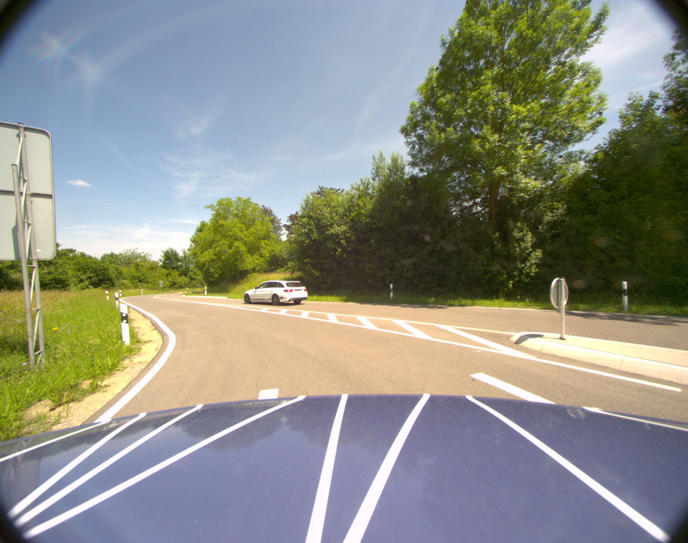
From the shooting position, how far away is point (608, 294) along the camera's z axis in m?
10.6

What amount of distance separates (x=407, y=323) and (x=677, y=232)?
11191 mm

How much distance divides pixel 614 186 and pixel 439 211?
7.57 m

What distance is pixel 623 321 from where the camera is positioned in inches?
294

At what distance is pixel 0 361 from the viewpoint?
4.51 m

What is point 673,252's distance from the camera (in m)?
9.06

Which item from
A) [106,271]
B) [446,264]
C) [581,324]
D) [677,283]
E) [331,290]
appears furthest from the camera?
[106,271]

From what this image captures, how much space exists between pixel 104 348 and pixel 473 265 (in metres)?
15.2

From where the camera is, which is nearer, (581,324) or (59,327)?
(581,324)

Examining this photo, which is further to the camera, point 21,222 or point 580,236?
point 580,236

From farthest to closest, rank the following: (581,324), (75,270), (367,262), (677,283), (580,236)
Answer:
(75,270)
(367,262)
(580,236)
(677,283)
(581,324)

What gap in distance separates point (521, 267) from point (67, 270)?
52815 millimetres

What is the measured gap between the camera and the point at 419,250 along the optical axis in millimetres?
16039

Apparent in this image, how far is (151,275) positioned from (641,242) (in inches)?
2940

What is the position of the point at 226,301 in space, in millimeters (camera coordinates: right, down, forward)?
(-9490, 2195, 19273)

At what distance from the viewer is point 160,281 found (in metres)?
58.2

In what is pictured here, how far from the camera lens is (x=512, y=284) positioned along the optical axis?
39.9ft

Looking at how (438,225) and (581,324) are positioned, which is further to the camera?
(438,225)

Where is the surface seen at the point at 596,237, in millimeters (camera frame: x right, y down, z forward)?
(10738, -1562, 10321)

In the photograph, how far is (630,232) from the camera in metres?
9.80

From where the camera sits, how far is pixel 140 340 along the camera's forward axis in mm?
7069

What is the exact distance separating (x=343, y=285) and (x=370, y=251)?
13.3 ft

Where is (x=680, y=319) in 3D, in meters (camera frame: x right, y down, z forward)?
(10.32, 1.38, 7.43)
